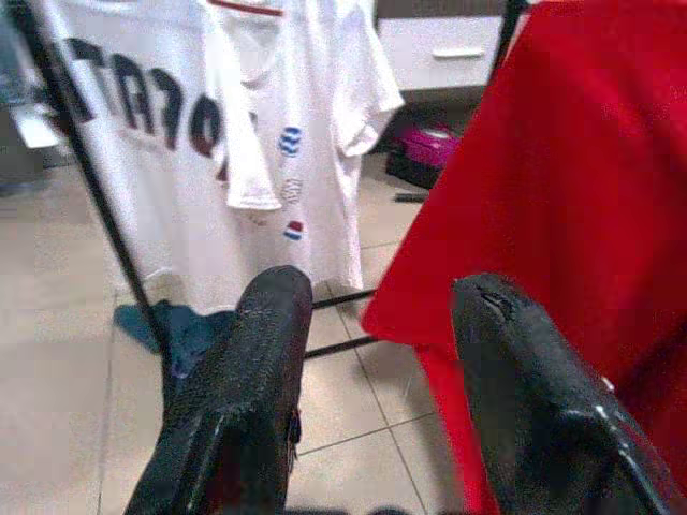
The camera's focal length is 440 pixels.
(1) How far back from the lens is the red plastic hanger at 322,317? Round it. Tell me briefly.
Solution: I can't spot any red plastic hanger.
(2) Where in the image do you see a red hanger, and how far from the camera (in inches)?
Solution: There isn't a red hanger in this view.
(3) Find any hanging white T-shirts and give the pixel.
Solution: 215,129
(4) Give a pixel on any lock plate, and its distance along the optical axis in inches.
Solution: I don't see any lock plate in this image.
